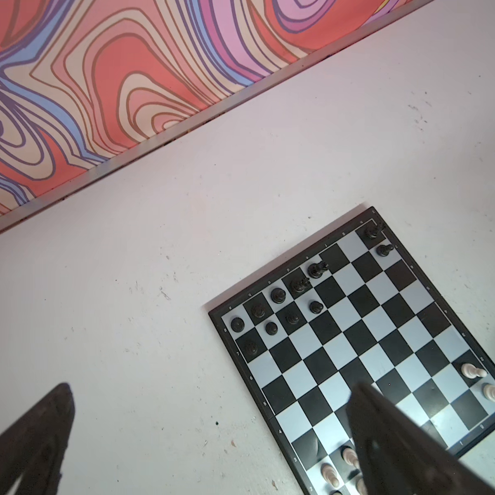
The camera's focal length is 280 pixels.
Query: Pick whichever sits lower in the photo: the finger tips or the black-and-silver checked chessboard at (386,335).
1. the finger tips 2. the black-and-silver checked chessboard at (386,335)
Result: 1. the finger tips
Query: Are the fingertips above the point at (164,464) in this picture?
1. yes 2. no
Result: 1. yes
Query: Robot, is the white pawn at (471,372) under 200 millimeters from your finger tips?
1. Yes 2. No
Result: 2. No
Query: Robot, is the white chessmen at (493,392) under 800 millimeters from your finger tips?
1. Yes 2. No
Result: 1. Yes
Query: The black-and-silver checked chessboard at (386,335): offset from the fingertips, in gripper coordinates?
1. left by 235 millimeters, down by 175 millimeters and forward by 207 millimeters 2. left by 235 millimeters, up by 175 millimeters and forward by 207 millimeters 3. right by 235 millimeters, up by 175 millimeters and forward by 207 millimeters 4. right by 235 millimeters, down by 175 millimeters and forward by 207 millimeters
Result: 4. right by 235 millimeters, down by 175 millimeters and forward by 207 millimeters
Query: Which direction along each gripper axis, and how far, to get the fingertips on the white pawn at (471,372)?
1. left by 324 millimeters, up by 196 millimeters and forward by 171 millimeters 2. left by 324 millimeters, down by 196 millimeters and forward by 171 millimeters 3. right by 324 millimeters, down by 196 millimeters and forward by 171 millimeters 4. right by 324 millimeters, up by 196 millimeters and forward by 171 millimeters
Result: 3. right by 324 millimeters, down by 196 millimeters and forward by 171 millimeters
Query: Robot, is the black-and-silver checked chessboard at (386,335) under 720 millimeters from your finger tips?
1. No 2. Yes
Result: 2. Yes
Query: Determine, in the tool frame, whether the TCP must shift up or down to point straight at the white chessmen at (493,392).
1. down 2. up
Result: 1. down
